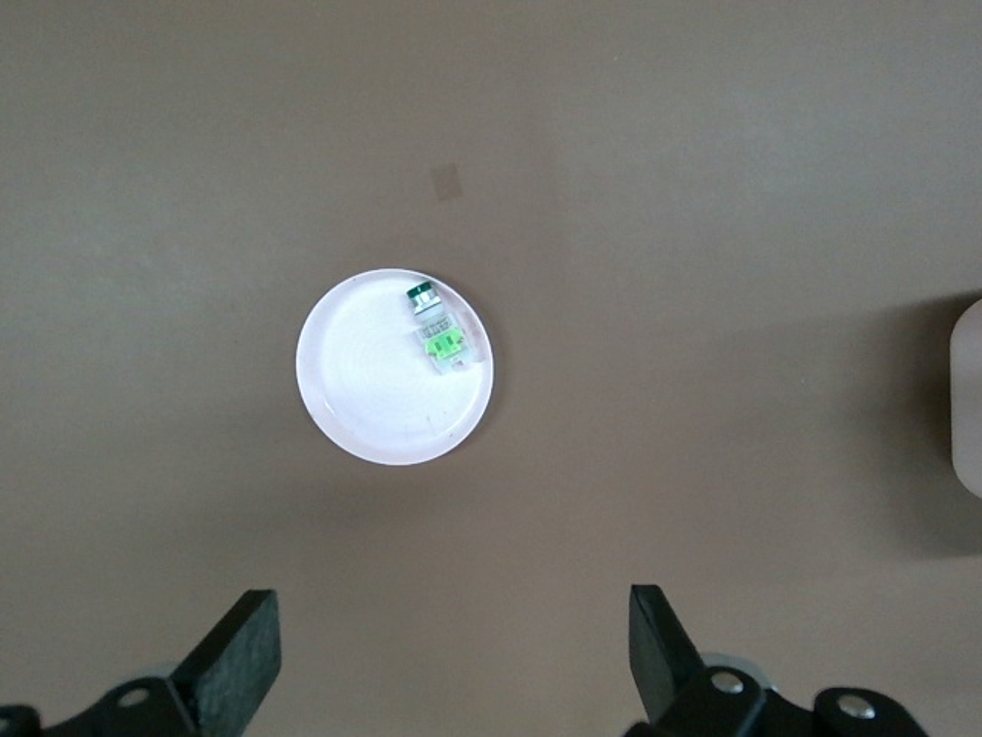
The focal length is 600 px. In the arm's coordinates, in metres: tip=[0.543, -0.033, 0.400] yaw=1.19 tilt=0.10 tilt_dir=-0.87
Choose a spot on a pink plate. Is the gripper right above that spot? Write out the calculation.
Pink plate: pixel (361, 399)
Spot straight below the gripper: (506, 363)
Error right in the picture ~ -0.140 m
Error up in the picture ~ -0.033 m
Picture right, in the arm's axes = (cos(yaw), sin(yaw)) = (cos(1.19), sin(1.19)) = (0.372, 0.928)
Picture up, in the arm's axes = (-sin(yaw), cos(yaw)) = (-0.928, 0.372)
Move = error right * picture right + error up * picture up = -0.140 * (0.372, 0.928) + (-0.033) * (-0.928, 0.372) = (-0.021, -0.142) m
Target = tip + move = (0.543, -0.033) + (-0.021, -0.142) = (0.522, -0.175) m
Distance to move = sqrt((-0.021)**2 + (-0.142)**2) = 0.144 m
Lined up (within 0.02 m)? 0.144 >= 0.02, so no
